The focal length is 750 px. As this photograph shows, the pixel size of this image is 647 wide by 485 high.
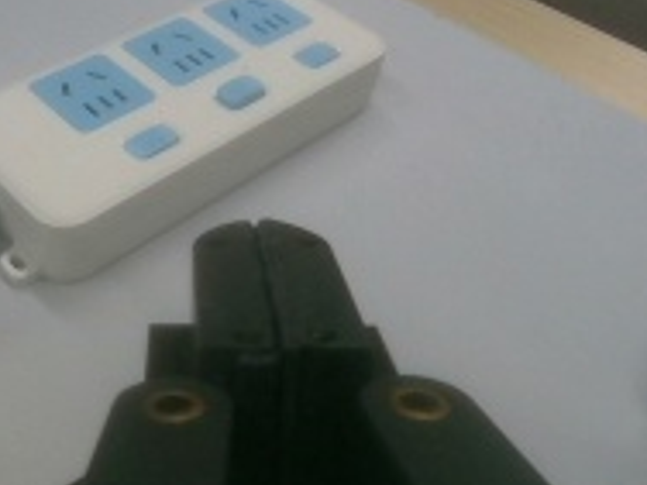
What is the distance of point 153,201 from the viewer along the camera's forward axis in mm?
238

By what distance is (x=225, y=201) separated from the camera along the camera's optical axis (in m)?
0.273

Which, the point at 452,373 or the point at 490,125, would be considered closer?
the point at 452,373

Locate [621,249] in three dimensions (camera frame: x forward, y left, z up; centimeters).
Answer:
(30.1, -10.8, -0.2)

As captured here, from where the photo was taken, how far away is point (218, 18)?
0.978ft

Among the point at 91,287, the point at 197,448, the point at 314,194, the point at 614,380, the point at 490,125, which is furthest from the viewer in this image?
the point at 490,125

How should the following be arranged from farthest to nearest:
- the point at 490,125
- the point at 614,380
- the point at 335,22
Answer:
the point at 490,125, the point at 335,22, the point at 614,380

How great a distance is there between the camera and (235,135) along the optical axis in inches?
10.07

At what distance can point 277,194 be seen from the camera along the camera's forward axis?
28.1cm

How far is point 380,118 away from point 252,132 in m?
0.078

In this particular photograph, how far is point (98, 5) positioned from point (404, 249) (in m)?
0.188

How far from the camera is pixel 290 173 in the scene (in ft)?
0.950

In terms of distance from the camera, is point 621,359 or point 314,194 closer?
point 621,359

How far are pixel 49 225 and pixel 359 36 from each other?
0.158 metres

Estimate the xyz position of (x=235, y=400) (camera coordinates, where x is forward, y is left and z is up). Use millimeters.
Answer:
(82, 10, -17)

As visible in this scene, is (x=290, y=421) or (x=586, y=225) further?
(x=586, y=225)

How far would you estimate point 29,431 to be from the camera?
0.199 meters

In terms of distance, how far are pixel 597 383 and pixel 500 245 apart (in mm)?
58

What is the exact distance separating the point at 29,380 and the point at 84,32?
0.588 ft

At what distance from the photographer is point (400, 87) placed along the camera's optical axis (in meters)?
0.341

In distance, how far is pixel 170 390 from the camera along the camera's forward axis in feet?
0.249

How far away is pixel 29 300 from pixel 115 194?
0.145ft

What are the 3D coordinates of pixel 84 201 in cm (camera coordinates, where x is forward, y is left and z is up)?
(22.1, 7.3, 1.3)
